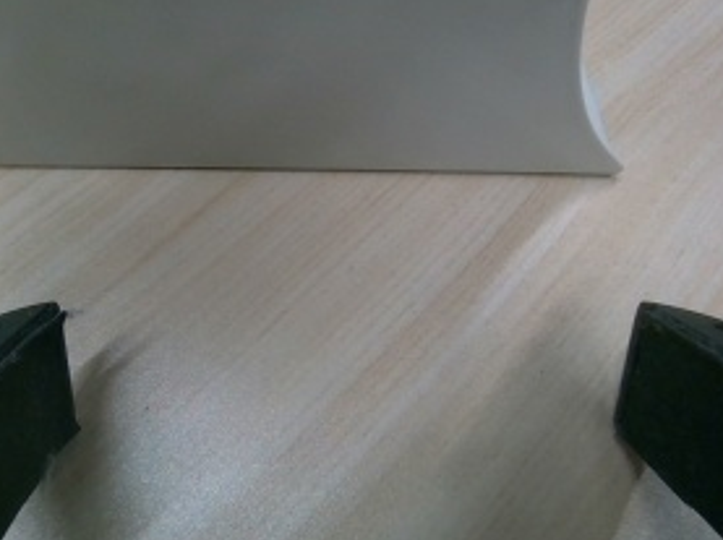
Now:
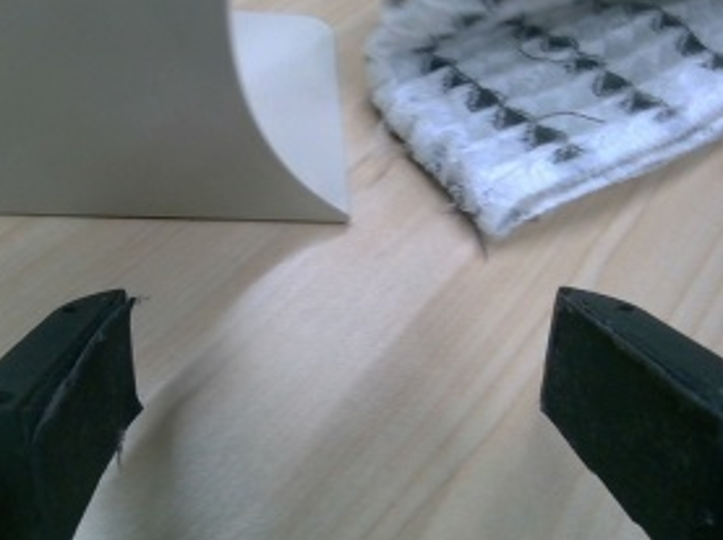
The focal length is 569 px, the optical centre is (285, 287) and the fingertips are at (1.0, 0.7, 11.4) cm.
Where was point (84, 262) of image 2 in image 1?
[317, 223]
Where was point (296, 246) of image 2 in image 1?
[559, 203]
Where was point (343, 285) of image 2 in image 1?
[624, 249]
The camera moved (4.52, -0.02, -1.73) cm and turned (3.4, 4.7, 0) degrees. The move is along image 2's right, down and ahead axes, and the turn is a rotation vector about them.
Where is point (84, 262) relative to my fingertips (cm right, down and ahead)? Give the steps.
Match in image 1: (317, 223)
Lens distortion: small
Corrected for the turn = (317, 223) rotated by (-3.4, -4.7, 0) degrees = (270, 257)
Disparity in x = 270 - 84 = 186 px
Pixels from centre = 270 - 285 = -15 px
Depth = (focal length × move right - pixels from centre × move ahead) / disparity = (569 × 4.52 - (-15) × (-1.73)) / 186 = (2571.88 - 25.95) / 186 = 2545.93 / 186 = 13.7 cm
Right of the camera = (x - centre x) × depth / focal length = (84 - 285) × 13.7 / 569 = -4.8 cm
Down from the camera = (y - centre y) × depth / focal length = (262 - 287) × 13.7 / 569 = -0.6 cm
Offset = (right, down, depth) - fingertips = (-4.8, -0.6, 13.7) - (1.0, 0.7, 11.4) = (-5.8, -1.3, 2.3) cm
Between the fingers? no
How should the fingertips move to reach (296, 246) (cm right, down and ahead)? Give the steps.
Match in image 1: (559, 203)
Lens distortion: small
Corrected for the turn = (559, 203) rotated by (-3.4, -4.7, 0) degrees = (502, 240)
Disparity in x = 502 - 296 = 206 px
Pixels from centre = 502 - 285 = 217 px
Depth = (focal length × move right - pixels from centre × move ahead) / disparity = (569 × 4.52 - 217 × (-1.73)) / 206 = (2571.88 - (-375.41)) / 206 = 2947.29 / 206 = 14.3 cm
Right of the camera = (x - centre x) × depth / focal length = (296 - 285) × 14.3 / 569 = 0.3 cm
Down from the camera = (y - centre y) × depth / focal length = (246 - 287) × 14.3 / 569 = -1.0 cm
Offset = (right, down, depth) - fingertips = (0.3, -1.0, 14.3) - (1.0, 0.7, 11.4) = (-0.7, -1.7, 2.9) cm
Between the fingers? no
